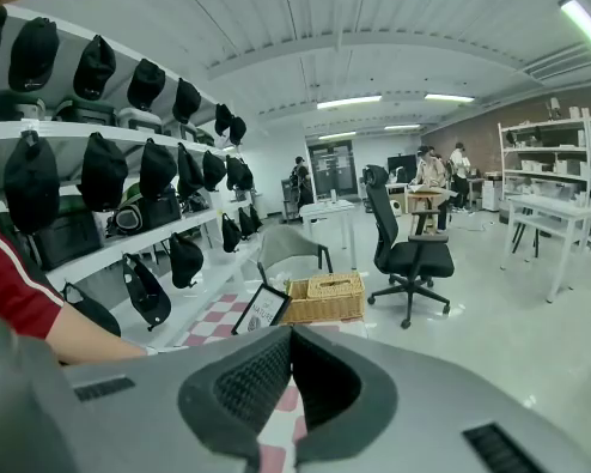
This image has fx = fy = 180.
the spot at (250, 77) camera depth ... 83.1 in
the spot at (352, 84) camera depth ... 105.9 in
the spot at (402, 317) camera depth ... 46.7 in
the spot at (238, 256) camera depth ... 53.2 in
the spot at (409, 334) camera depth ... 40.5 in
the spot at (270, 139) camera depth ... 159.7 in
